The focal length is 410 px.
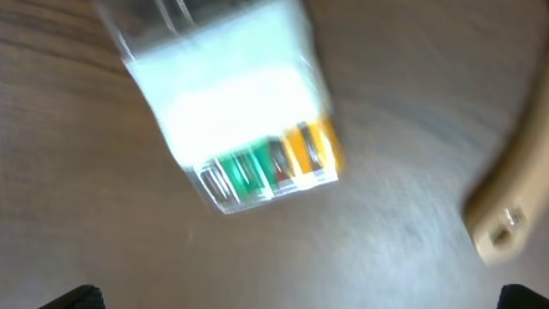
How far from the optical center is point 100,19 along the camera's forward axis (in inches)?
7.22

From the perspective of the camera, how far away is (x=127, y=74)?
0.194 meters

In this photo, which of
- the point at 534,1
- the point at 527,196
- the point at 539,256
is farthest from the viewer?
the point at 539,256

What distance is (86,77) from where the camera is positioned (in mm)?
197

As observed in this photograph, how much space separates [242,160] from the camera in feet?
0.586

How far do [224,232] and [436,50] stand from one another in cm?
14.7

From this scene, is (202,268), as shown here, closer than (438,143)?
No

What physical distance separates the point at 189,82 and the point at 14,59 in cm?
10.0

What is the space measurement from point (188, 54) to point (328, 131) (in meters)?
0.068

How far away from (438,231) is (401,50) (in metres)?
0.105

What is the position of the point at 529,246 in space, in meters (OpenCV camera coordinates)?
(0.145, 0.052, 0.220)

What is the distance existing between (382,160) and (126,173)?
13.5 centimetres

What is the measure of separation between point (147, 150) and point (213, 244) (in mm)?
68

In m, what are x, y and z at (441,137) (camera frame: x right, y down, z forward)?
(0.082, -0.008, 0.194)

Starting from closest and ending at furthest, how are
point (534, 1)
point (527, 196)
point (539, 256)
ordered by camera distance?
point (534, 1)
point (527, 196)
point (539, 256)

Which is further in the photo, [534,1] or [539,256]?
[539,256]

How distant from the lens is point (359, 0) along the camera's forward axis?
17.0 centimetres

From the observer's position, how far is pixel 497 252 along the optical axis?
0.666ft

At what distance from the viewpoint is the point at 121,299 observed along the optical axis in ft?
0.872

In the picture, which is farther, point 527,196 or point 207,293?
point 207,293

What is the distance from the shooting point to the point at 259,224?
0.750ft

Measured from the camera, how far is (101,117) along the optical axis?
206 mm

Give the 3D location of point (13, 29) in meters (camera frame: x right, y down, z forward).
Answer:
(-0.119, -0.057, 0.189)
